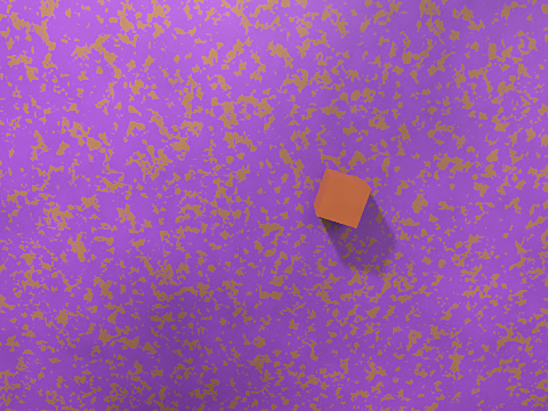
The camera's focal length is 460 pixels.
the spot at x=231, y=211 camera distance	31 centimeters
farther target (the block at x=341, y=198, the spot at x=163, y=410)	the spot at x=163, y=410
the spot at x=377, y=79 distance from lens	29 centimeters
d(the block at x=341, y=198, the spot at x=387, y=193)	4 centimeters
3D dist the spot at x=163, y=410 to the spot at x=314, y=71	27 centimeters
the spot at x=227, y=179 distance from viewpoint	31 centimeters
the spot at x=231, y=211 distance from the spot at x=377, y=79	13 centimeters
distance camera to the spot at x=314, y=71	29 centimeters
